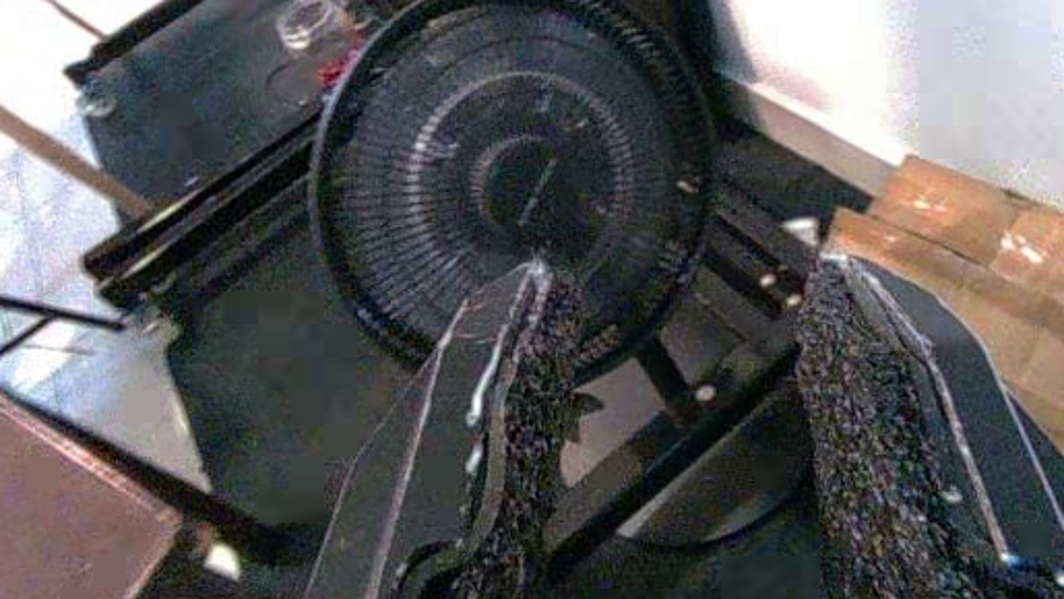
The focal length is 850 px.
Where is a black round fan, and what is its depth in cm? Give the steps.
Pixel: (517, 120)
Edges: (314, 154), (709, 193)
Span in the image = sqrt((709 - 314)^2 + (193 - 154)^2) = 397 px
Real span ≈ 32.9 cm
Depth = focal length * real span / span in the image = 850 * 32.9 / 397 = 70.4 cm
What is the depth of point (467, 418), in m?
0.079
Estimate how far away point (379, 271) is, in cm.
63.1
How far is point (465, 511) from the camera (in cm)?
7.1
